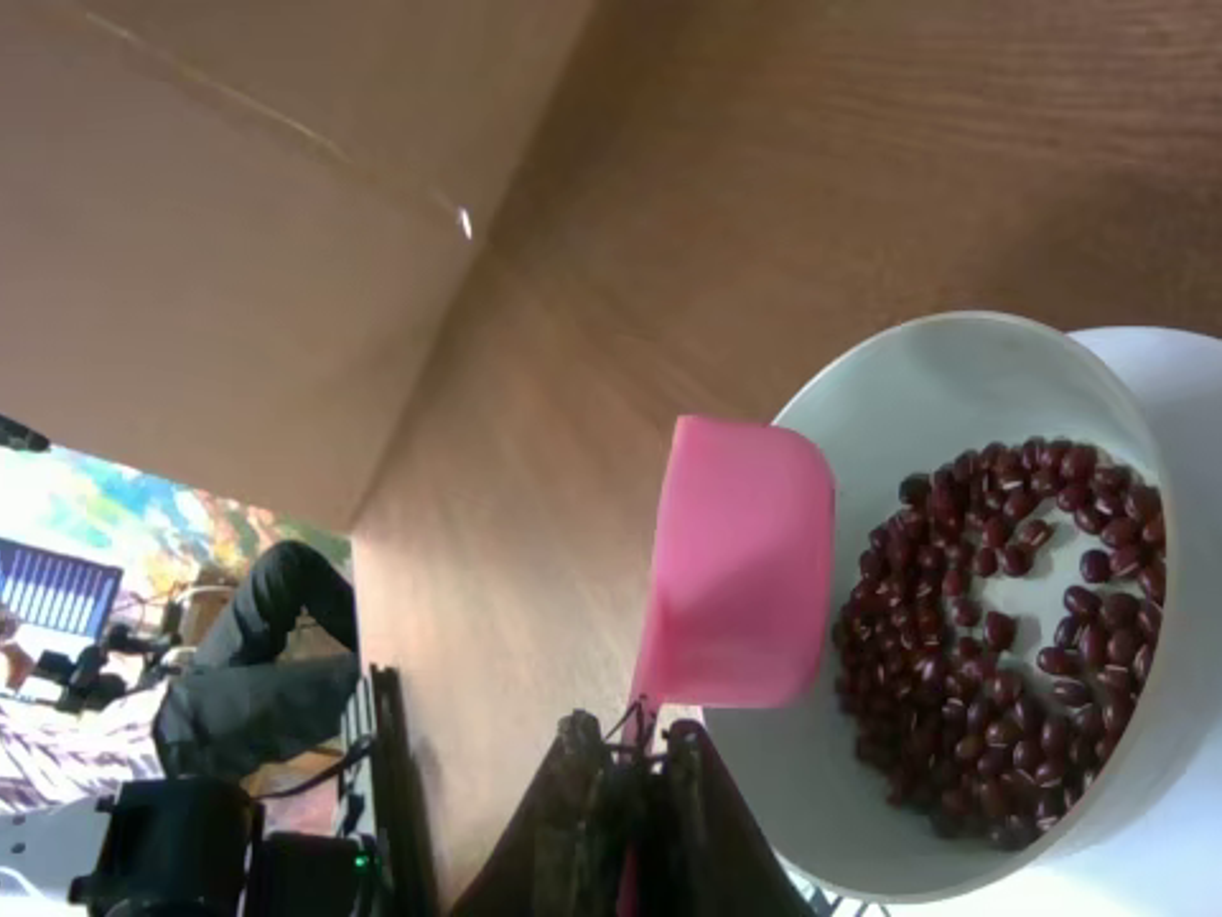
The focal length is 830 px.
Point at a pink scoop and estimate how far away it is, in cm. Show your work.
Position in the image: (744, 510)
Endpoints: (721, 704), (761, 427)
Span in the image = √((761 − 721)² + (704 − 427)²) = 280 px
Real span ≈ 4.0 cm
Distance = focal length × real span ÷ span in the image = 830 × 4.0 ÷ 280 = 11.9 cm
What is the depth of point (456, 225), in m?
0.91
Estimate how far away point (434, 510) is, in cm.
73.3
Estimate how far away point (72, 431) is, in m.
0.87
